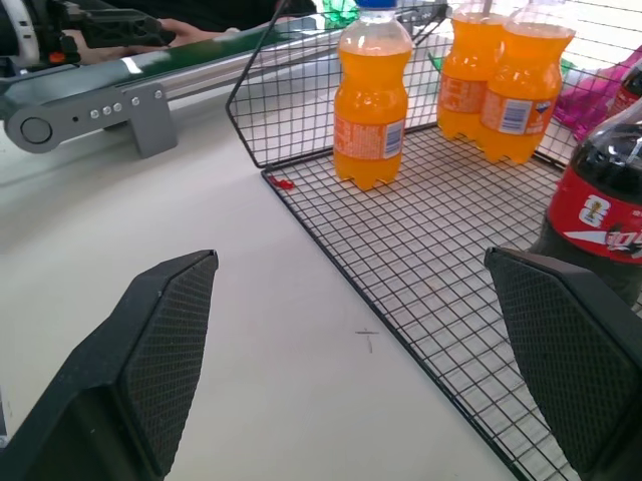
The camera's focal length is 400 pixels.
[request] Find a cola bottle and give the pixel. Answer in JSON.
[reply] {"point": [602, 205]}
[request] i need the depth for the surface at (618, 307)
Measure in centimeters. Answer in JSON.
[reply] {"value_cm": 6.6}
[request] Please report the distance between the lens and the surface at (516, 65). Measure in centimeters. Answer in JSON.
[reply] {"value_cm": 33.1}
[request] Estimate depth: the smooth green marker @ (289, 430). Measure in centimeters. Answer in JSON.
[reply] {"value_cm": null}
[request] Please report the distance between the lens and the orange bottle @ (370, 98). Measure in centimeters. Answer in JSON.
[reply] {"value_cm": 31.0}
